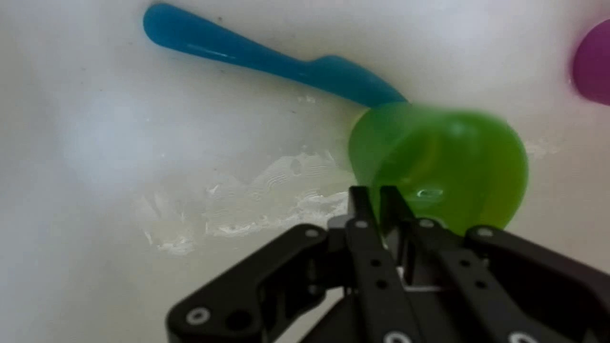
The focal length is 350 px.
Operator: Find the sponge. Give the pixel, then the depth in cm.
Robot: I can't find the sponge in this picture.
